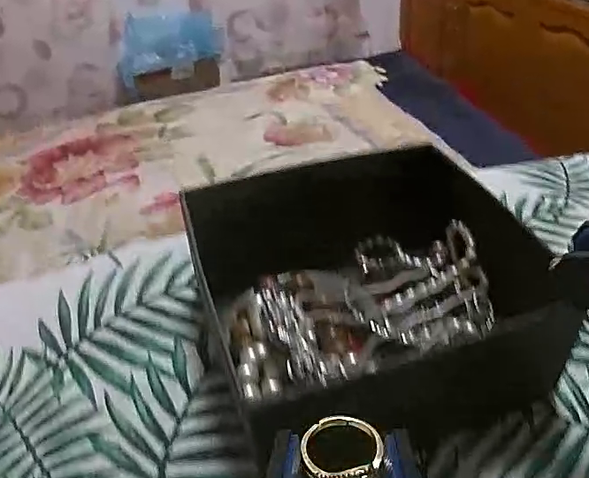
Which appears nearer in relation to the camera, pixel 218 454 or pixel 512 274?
pixel 218 454

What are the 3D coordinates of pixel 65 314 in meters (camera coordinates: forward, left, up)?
(0.261, 0.119, -0.035)

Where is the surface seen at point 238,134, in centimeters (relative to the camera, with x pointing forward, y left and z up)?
(113.9, 12.0, 22.2)

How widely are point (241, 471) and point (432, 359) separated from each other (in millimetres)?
85

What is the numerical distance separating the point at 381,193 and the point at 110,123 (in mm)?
1112

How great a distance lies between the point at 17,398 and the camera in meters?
0.219

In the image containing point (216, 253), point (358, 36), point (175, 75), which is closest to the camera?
point (216, 253)

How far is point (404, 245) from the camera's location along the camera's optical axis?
286 mm

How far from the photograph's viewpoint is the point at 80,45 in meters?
1.810

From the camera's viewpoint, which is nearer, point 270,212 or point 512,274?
point 512,274

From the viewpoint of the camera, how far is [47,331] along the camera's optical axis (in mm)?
253

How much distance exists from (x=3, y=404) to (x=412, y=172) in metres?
0.228

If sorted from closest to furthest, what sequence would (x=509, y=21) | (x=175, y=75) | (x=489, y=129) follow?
(x=489, y=129)
(x=509, y=21)
(x=175, y=75)

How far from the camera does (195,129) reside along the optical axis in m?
1.177

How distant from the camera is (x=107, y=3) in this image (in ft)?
5.851

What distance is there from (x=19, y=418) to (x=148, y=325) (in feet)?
0.251

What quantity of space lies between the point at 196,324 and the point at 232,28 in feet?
6.385

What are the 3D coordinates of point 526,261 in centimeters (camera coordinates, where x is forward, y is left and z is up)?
(20.5, -9.3, -0.7)

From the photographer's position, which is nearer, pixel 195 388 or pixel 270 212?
pixel 195 388

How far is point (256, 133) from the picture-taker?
1136 millimetres

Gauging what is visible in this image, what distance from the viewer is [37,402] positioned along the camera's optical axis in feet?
0.709

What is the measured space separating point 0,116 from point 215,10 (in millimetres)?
892

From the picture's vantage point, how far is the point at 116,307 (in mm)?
264
